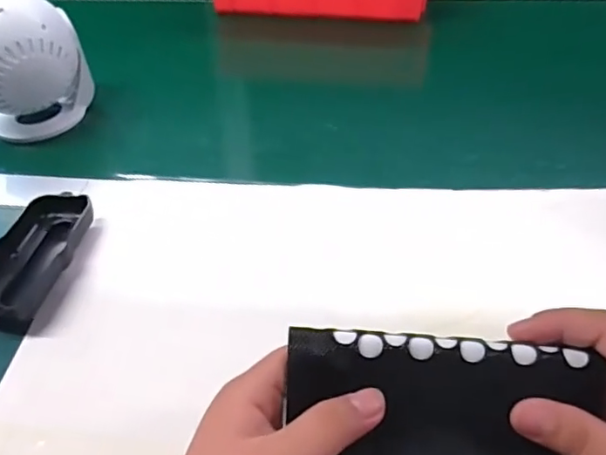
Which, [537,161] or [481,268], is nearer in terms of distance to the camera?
[481,268]

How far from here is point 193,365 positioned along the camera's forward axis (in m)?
0.37

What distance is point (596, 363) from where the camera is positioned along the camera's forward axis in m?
0.24

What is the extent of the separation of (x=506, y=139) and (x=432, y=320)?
0.25 m

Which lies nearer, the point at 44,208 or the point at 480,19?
the point at 44,208

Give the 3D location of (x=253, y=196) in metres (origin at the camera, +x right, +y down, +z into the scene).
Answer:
(-0.042, -0.027, 0.467)

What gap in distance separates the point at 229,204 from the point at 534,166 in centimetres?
26.7

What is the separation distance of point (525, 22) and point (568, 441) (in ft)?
2.18

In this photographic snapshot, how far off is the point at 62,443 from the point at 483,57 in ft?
2.32

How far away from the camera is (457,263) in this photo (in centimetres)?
41.8

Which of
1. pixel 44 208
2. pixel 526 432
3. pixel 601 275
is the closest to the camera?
pixel 526 432

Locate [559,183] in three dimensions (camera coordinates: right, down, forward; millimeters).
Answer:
(209, -36, 453)

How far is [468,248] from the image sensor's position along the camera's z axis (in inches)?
16.67

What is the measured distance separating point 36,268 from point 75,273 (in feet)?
0.11

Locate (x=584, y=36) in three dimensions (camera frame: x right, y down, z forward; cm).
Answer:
(36.5, -24.9, 71.3)

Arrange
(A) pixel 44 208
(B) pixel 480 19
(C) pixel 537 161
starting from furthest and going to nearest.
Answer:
(B) pixel 480 19 > (C) pixel 537 161 > (A) pixel 44 208

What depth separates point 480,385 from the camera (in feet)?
0.79

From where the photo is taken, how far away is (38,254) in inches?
16.60

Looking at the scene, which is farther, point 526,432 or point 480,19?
point 480,19

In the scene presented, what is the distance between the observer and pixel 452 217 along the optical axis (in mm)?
439

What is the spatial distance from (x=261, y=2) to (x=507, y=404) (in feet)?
1.95

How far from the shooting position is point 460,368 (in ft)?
0.79

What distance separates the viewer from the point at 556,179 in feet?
1.50
